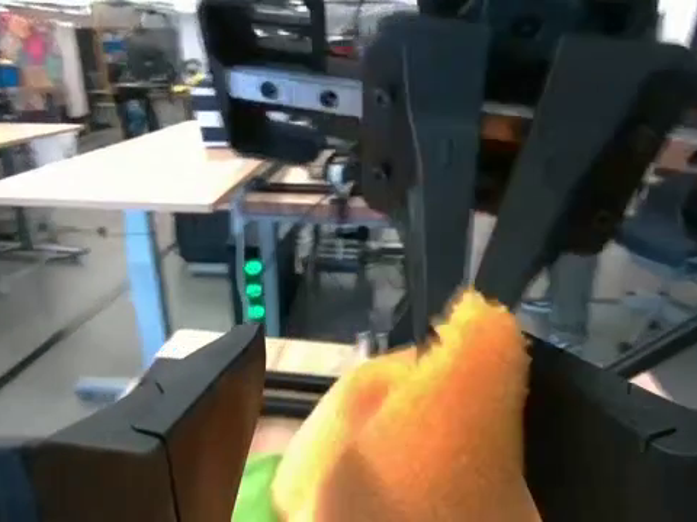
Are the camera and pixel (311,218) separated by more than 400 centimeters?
no

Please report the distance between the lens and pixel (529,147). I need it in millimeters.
99 millimeters

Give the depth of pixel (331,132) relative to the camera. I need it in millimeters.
162 millimeters

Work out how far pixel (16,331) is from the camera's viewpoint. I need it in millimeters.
2388 millimeters

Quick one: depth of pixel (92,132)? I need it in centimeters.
463.2 centimeters

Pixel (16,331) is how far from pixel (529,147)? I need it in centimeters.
291.7 centimeters

